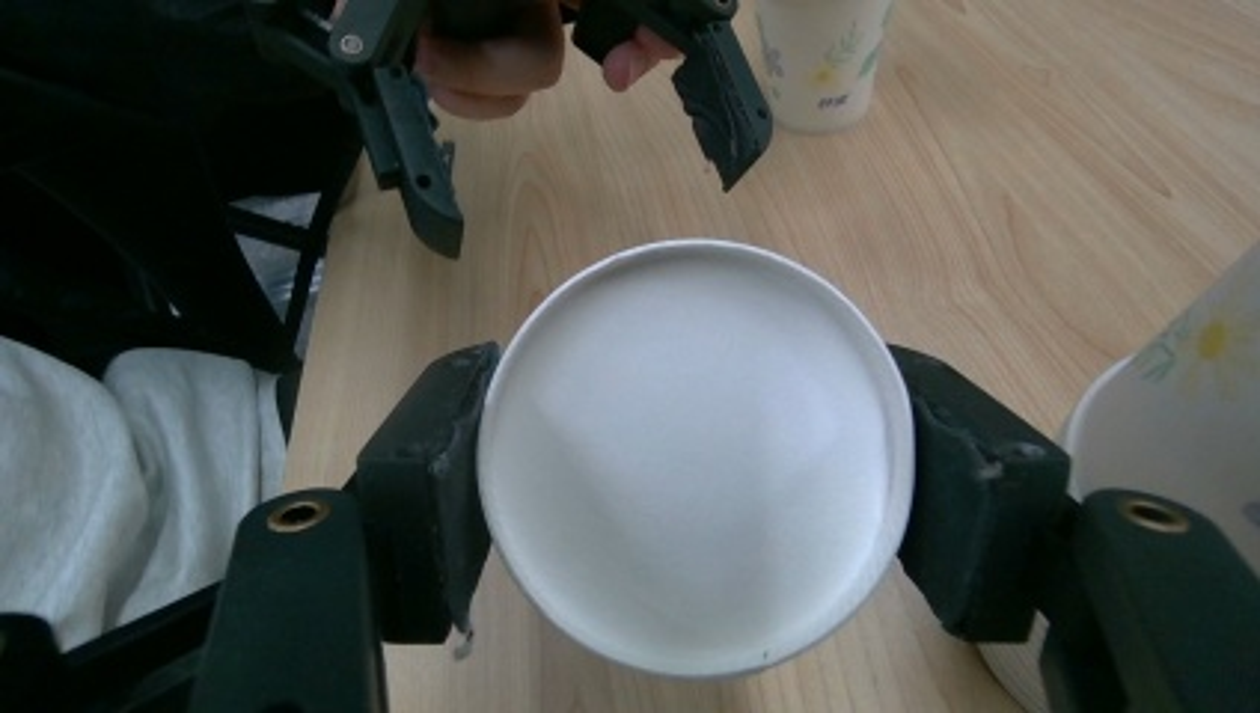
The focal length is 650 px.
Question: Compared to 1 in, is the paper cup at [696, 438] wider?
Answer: yep

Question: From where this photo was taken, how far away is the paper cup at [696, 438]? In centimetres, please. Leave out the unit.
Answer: 8.2

